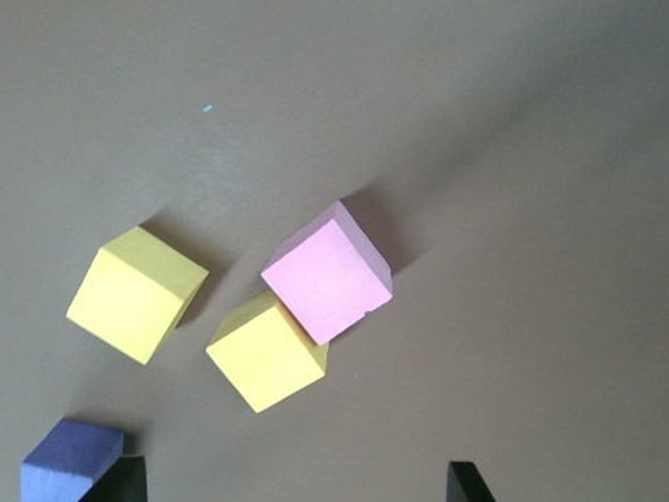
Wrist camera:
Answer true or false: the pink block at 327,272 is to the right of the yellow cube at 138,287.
true
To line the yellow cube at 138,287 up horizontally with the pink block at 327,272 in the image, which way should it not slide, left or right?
left
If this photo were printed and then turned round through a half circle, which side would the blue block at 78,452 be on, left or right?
right
